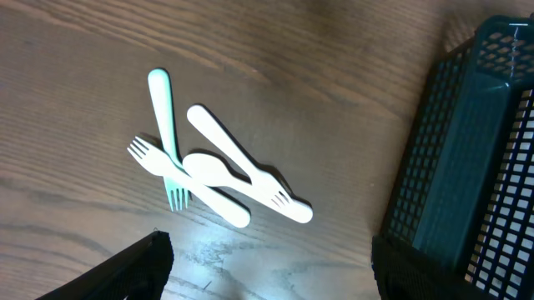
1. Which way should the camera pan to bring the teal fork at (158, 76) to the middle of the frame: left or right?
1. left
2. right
1
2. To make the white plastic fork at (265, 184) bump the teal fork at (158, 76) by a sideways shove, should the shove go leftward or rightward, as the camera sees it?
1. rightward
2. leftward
2
